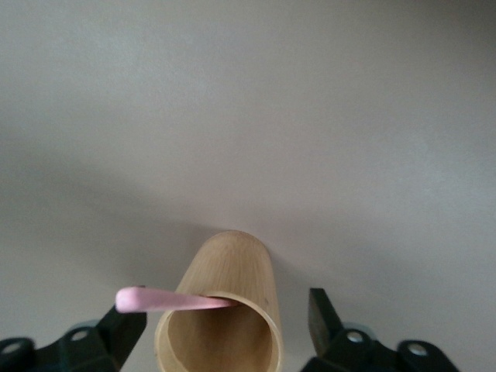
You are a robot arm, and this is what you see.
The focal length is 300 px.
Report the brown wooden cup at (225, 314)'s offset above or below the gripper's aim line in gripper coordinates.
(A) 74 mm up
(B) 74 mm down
B
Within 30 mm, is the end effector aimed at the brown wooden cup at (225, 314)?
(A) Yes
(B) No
B
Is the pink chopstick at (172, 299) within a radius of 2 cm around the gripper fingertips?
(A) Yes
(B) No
B
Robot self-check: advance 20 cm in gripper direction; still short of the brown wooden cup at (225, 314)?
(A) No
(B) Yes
A
